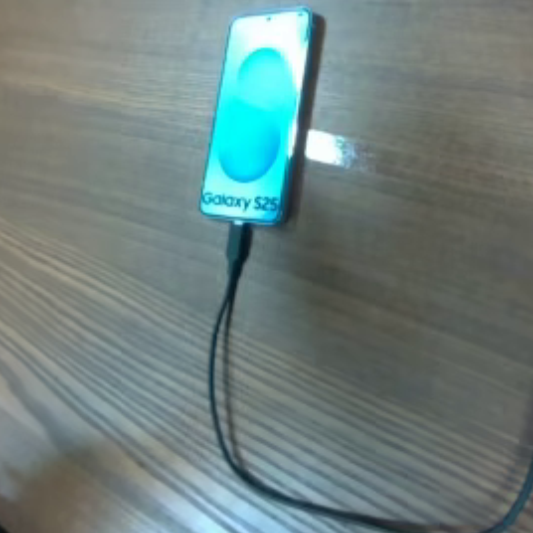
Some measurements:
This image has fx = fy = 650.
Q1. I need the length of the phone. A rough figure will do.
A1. around 14 cm

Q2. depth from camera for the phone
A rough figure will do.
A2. around 43 cm

